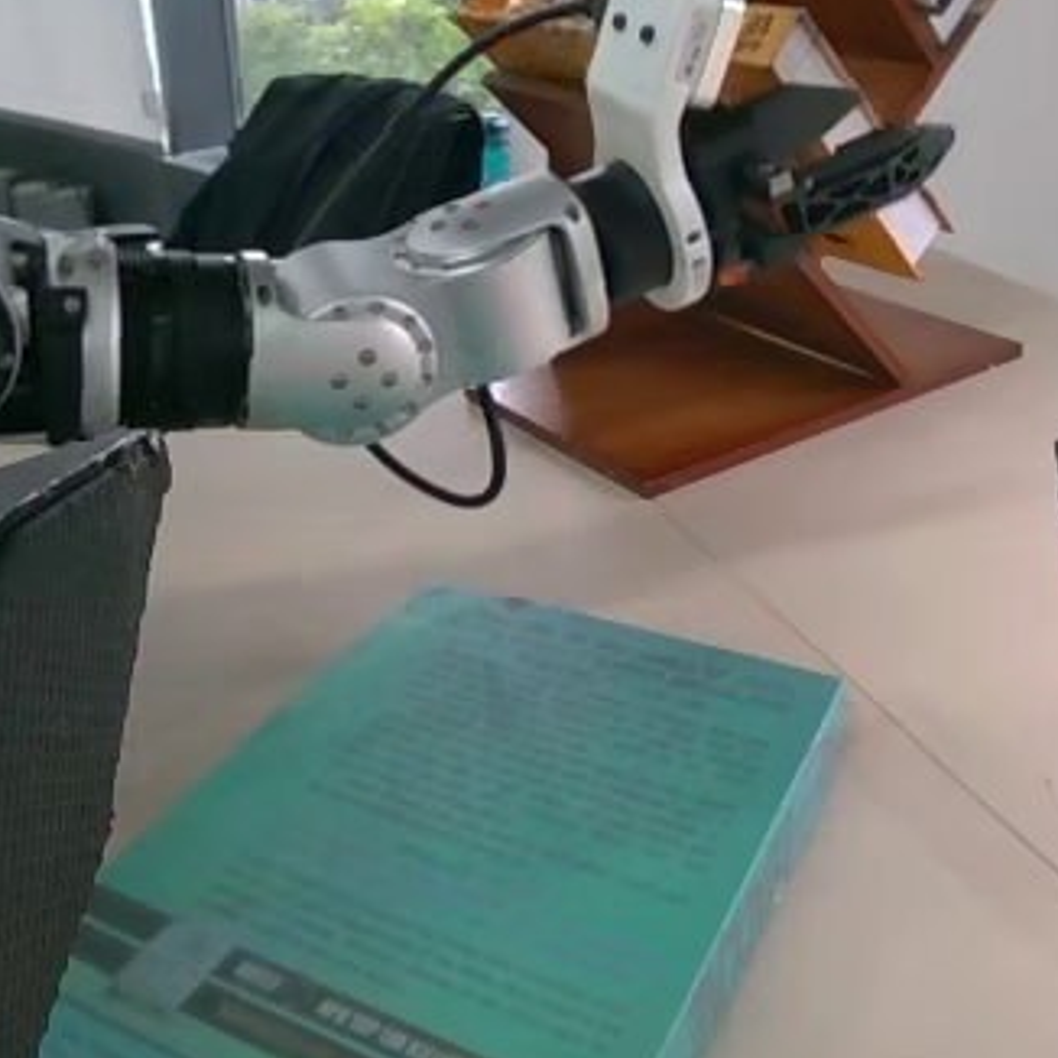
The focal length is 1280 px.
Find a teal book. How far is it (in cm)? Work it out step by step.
Pixel: (478, 887)
Edges: (128, 853), (799, 853)
Apparent size = 799 - 128 = 671 px
True size ~ 19.3 cm
Distance from the camera = focal length * true size / apparent size = 1280 * 19.3 / 671 = 36.8 cm
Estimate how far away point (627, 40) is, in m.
0.430
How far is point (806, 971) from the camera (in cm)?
33.8
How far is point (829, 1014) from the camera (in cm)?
32.5
